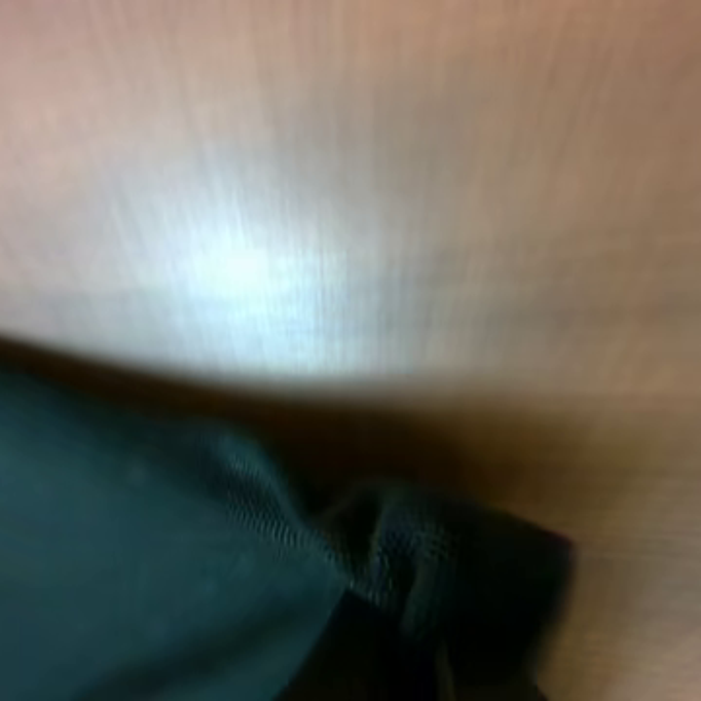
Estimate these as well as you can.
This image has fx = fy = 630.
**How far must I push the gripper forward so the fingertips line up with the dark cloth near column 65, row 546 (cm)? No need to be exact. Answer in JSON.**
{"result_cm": 7}

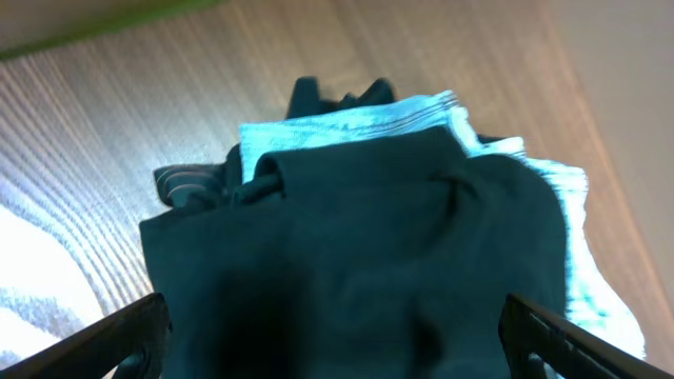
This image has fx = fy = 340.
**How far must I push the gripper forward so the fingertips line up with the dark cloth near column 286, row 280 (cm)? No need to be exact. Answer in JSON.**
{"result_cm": 10}

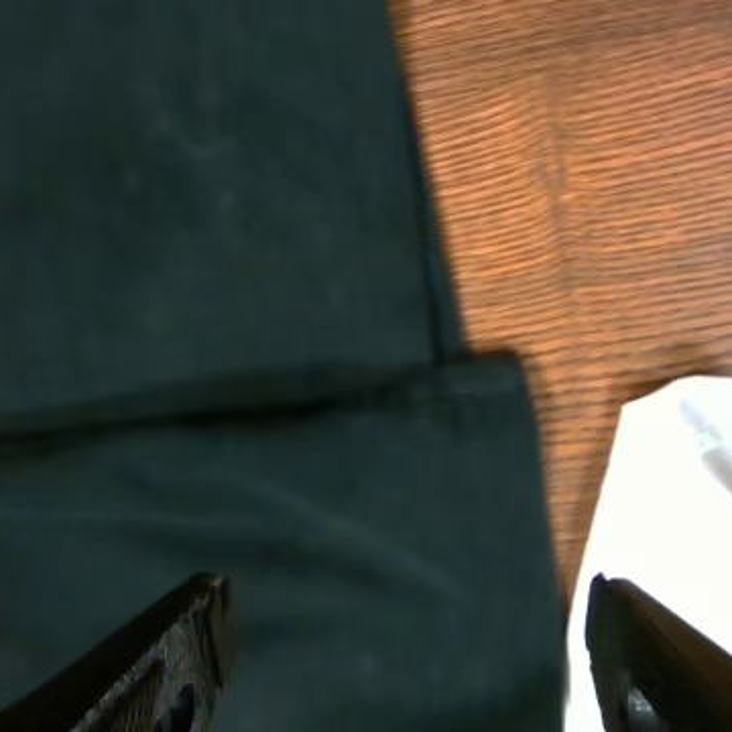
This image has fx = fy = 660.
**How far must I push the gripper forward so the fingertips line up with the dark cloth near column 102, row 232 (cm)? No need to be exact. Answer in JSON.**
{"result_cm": 12}

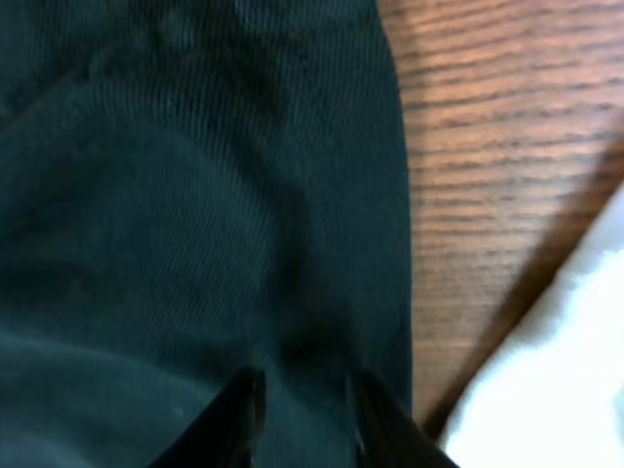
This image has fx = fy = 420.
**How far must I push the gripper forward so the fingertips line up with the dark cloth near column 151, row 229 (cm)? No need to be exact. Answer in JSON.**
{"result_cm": 2}

